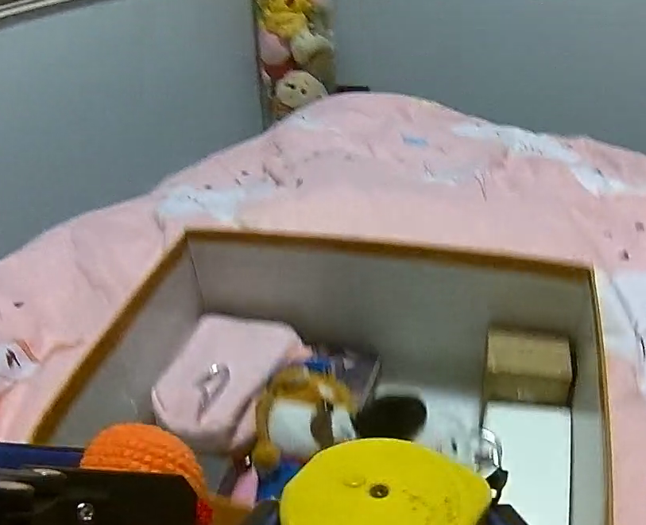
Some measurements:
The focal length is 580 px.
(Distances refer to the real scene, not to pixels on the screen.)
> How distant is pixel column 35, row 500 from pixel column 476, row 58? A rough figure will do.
~1.94 m
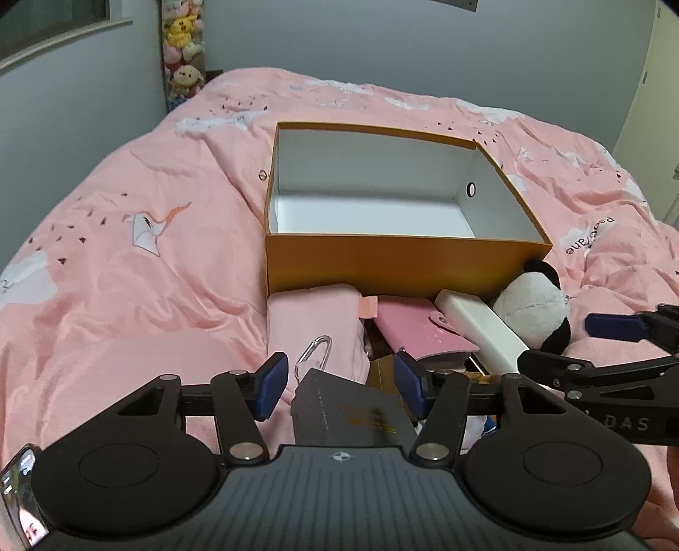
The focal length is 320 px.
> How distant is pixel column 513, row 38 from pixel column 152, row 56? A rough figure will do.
~2.07 m
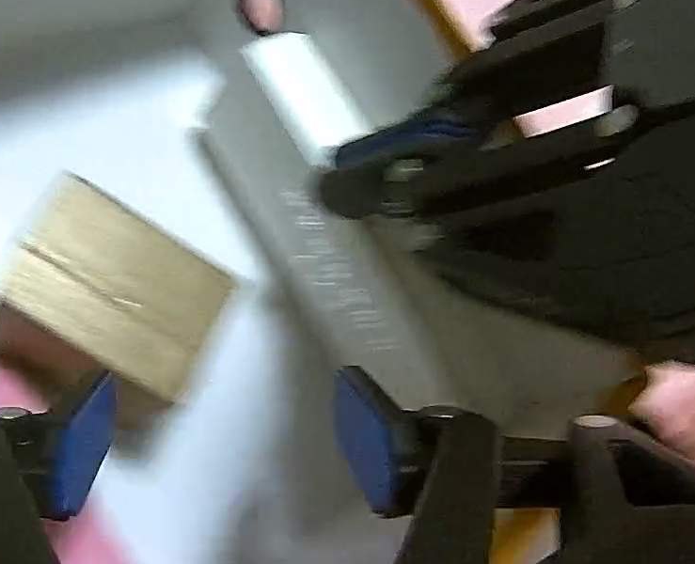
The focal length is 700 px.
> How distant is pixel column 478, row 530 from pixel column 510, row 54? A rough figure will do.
~0.14 m
